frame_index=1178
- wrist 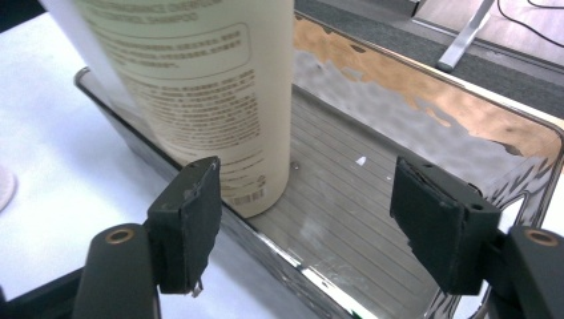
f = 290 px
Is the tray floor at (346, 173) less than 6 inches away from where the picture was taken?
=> nope
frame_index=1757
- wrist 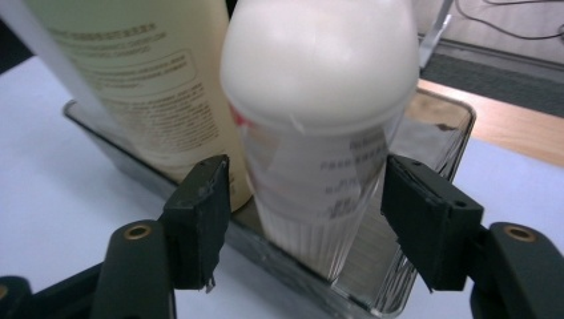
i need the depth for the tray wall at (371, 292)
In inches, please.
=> approximately 7.9 inches
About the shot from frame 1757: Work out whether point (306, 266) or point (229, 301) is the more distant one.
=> point (229, 301)
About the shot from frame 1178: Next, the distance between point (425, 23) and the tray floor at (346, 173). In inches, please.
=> approximately 58.6 inches
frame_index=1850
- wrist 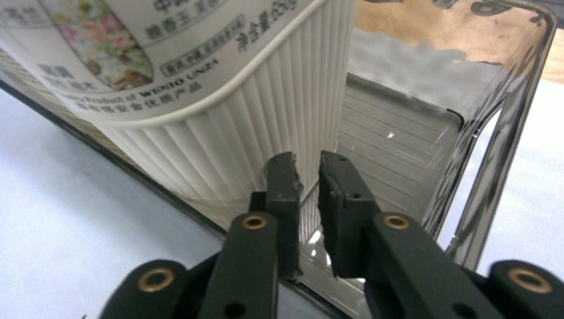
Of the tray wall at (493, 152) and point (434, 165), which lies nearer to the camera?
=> the tray wall at (493, 152)
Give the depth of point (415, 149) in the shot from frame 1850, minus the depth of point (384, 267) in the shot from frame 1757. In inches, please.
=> -1.1 inches
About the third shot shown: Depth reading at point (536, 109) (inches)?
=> approximately 7.4 inches
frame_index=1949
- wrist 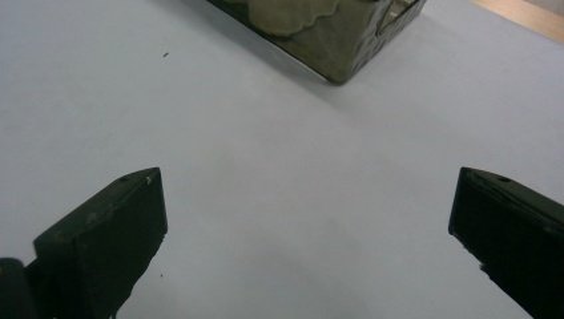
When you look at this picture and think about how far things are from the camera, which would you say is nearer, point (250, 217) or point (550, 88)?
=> point (250, 217)
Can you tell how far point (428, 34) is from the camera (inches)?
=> approximately 11.0 inches
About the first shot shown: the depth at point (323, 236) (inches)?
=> approximately 8.1 inches
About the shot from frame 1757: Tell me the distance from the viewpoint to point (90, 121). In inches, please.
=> approximately 8.3 inches
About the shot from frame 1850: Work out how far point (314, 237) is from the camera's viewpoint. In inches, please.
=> approximately 6.4 inches
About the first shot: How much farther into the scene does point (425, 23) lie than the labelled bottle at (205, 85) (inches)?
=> approximately 50.8 inches
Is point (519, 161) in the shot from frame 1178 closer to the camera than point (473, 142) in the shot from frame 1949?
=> yep
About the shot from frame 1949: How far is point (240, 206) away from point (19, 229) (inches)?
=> approximately 5.1 inches
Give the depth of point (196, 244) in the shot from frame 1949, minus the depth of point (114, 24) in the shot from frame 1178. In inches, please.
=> 3.5 inches
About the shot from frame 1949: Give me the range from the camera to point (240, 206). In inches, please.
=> approximately 7.3 inches
